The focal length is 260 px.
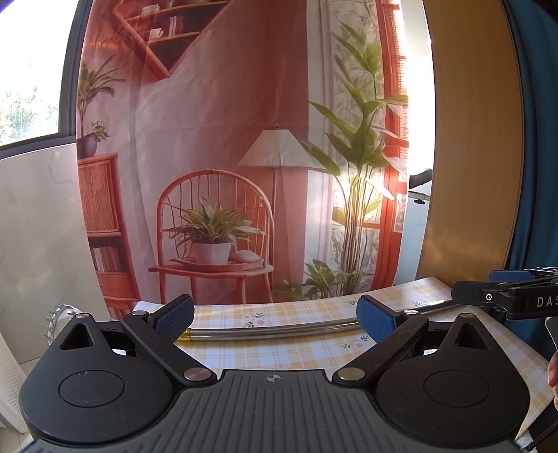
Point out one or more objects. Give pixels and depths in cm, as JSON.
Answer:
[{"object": "wooden panel", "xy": [470, 139], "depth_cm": 58.7}, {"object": "thin metal rod", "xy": [272, 331], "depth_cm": 51.4}, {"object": "yellow-checked tablecloth", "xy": [279, 352], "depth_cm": 48.4}]

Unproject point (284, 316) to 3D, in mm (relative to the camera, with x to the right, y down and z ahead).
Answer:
(23, 193, 603)

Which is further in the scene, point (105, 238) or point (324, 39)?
point (105, 238)

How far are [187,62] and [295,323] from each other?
0.838 metres

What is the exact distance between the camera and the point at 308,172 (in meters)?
0.834

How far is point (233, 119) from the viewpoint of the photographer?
75.9 centimetres

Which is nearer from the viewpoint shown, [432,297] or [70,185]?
[432,297]

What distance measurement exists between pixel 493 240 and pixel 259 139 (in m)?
0.820

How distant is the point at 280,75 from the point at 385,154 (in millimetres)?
445

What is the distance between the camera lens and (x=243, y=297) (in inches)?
37.94

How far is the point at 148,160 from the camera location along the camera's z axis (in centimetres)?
77.6

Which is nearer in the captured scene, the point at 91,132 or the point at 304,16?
the point at 304,16

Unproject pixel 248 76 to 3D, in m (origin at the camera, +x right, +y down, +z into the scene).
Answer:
(-0.081, -0.506, 0.715)

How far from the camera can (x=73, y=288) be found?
38.70 inches

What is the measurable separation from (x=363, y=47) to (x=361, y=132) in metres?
0.324

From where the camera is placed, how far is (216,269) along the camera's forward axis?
924 mm

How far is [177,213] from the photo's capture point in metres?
0.846

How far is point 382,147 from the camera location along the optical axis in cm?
81.9
